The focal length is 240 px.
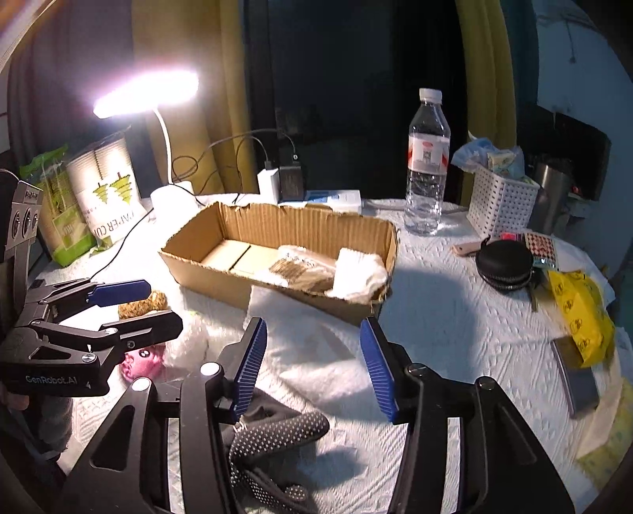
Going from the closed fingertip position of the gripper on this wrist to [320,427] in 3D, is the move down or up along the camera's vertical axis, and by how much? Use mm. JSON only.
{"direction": "down", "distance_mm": 77}

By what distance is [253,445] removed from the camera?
12.3 cm

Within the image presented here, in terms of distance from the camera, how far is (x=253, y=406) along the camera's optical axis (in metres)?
0.166

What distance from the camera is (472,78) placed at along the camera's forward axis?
53.6 cm

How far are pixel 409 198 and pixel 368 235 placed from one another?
12.1cm

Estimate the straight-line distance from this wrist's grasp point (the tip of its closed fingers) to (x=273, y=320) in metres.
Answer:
0.078

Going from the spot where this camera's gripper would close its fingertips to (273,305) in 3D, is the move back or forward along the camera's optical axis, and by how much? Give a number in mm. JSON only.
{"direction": "forward", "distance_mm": 64}

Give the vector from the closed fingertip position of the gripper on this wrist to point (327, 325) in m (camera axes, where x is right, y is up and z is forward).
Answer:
(0.009, -0.016, 0.054)

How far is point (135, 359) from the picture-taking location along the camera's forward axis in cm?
17.0

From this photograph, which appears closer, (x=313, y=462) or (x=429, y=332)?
(x=313, y=462)

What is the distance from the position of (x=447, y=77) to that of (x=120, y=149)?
1.016m

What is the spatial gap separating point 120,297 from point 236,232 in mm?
219

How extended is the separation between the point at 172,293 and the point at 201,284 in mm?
70

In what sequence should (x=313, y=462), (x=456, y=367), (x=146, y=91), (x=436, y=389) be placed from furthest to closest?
(x=146, y=91)
(x=456, y=367)
(x=313, y=462)
(x=436, y=389)

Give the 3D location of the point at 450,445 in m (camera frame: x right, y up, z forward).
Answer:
(0.108, -0.147, 0.125)

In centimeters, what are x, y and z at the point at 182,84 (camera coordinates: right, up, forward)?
(-17.9, 23.7, 23.1)

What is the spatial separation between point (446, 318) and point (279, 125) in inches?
29.92

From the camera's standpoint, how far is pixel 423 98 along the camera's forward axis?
0.839 ft

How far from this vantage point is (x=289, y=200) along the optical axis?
1.380ft

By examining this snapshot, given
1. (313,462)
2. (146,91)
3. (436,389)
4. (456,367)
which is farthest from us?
(146,91)

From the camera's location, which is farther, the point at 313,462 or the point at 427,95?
the point at 427,95

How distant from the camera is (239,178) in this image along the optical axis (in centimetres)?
63.3

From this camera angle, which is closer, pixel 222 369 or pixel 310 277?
pixel 222 369

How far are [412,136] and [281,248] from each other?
0.240 metres

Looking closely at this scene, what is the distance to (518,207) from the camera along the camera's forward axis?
0.286 m

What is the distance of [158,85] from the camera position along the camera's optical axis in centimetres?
21.0

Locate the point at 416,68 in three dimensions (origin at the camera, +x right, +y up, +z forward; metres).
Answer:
(0.362, 0.669, 0.606)
